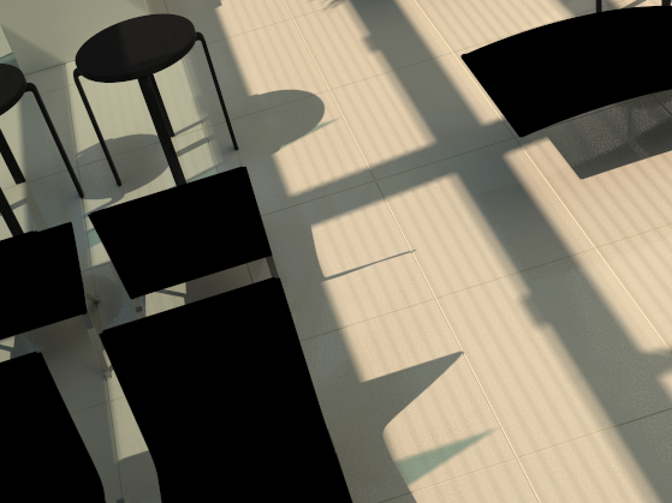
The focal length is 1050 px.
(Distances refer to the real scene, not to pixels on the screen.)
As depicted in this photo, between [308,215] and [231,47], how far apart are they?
7.35 ft

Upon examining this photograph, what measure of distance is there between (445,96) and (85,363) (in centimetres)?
275

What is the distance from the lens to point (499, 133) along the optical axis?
617 cm

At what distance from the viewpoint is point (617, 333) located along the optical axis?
4680 millimetres

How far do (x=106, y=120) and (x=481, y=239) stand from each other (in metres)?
2.99

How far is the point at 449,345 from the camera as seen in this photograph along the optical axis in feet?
15.9

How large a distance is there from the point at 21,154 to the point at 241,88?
1.48m

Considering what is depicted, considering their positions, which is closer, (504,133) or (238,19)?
(504,133)

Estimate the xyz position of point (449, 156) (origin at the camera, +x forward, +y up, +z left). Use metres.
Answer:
(6.09, 0.51, -0.64)

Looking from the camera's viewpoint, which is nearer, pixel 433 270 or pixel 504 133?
pixel 433 270

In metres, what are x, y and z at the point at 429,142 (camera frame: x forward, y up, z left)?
(6.25, 0.61, -0.54)

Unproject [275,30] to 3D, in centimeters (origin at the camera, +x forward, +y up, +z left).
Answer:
(779, 149, 41)

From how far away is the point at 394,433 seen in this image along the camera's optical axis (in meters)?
4.45

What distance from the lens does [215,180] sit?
15.5ft

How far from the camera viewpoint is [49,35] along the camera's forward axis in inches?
313

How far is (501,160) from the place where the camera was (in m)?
5.96

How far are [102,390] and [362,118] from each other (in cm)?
247

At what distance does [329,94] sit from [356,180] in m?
1.03

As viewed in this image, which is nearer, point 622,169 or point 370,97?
point 622,169

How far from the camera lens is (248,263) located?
5669 mm

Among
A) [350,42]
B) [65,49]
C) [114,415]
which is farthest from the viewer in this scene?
[65,49]

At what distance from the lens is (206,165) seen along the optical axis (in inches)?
258

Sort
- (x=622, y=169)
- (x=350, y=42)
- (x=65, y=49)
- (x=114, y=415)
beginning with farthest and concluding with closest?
(x=65, y=49) → (x=350, y=42) → (x=622, y=169) → (x=114, y=415)
